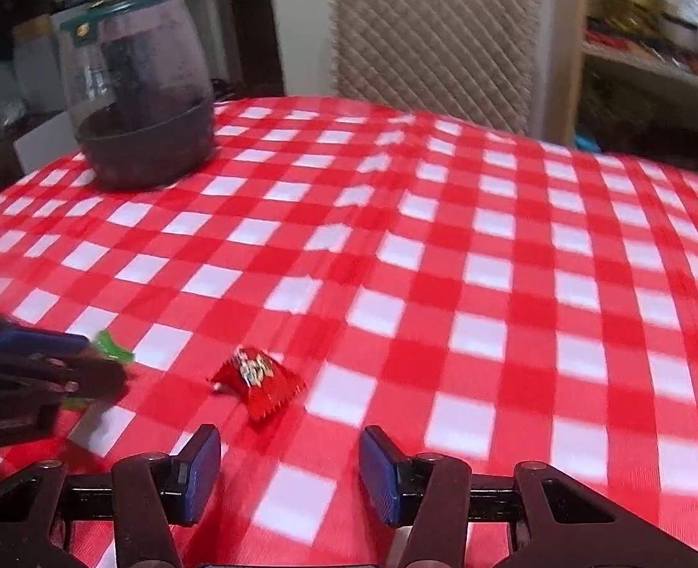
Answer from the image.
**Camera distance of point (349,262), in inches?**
Estimated at 11.1 inches.

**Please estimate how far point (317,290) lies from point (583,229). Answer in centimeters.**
Close to 20.1 centimeters.

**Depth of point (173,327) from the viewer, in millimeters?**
Roughly 247 millimeters.

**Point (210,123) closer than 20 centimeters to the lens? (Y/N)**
N

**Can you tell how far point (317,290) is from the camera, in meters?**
I'd say 0.261 meters.

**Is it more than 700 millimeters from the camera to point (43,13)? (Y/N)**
Y

